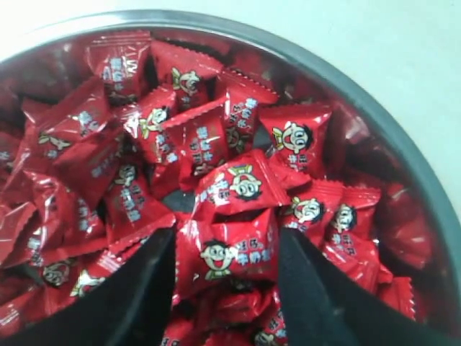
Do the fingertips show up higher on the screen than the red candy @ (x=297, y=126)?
no
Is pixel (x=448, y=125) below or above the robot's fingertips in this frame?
above
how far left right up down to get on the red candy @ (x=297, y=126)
1.2 in to the right; 1.2 in up
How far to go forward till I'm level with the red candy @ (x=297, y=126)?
1.7 in
